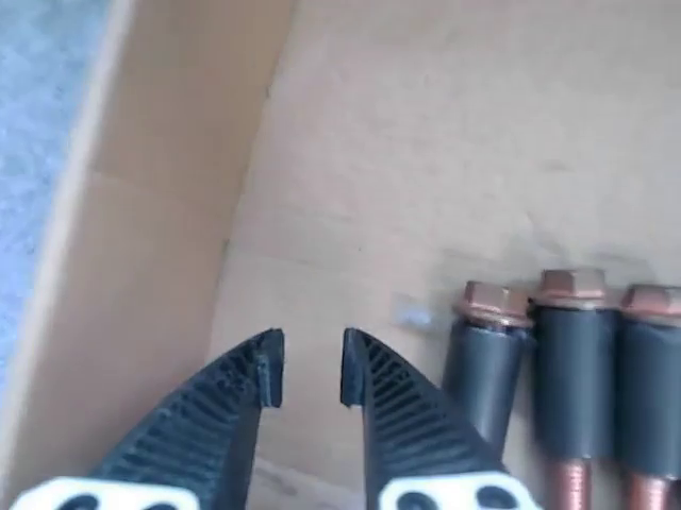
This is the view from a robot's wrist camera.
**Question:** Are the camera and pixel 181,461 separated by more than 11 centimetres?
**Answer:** No

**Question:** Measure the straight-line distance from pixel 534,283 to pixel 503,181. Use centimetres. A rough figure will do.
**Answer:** ~3 centimetres

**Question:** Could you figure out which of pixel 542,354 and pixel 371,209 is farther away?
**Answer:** Pixel 371,209

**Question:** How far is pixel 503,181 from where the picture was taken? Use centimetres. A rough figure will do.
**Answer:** ~16 centimetres

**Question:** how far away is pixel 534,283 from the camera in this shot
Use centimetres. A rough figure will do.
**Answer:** ~15 centimetres

